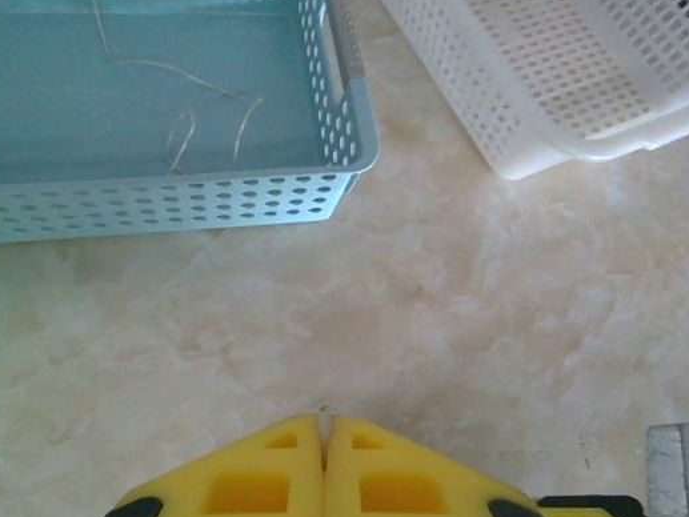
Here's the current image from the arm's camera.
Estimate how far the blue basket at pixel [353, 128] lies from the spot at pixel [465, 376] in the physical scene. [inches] 6.9 in
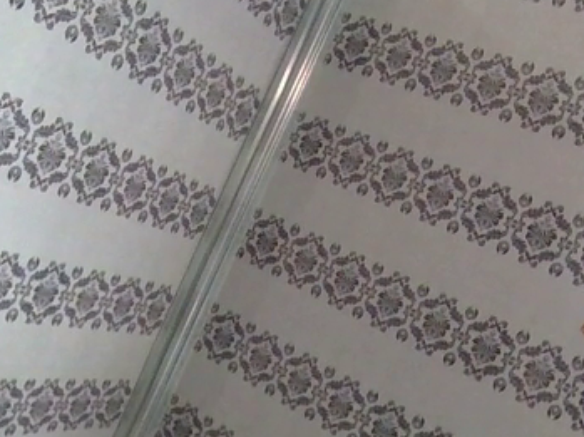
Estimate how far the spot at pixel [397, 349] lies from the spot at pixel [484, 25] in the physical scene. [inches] 14.9 in
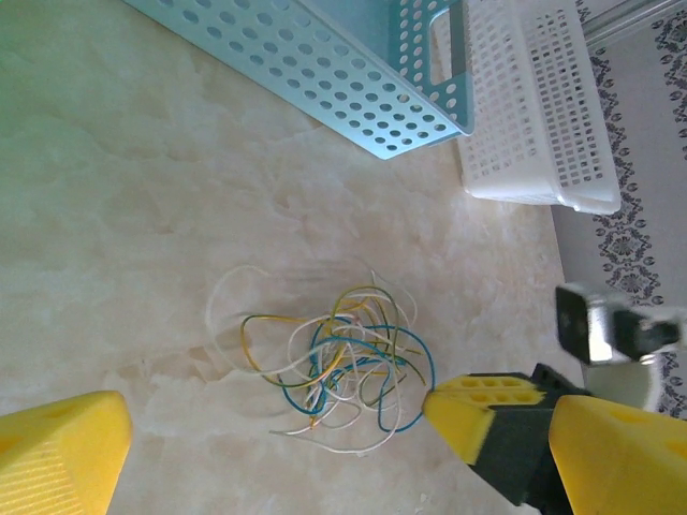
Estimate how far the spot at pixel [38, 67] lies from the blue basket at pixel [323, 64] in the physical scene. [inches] 6.0 in
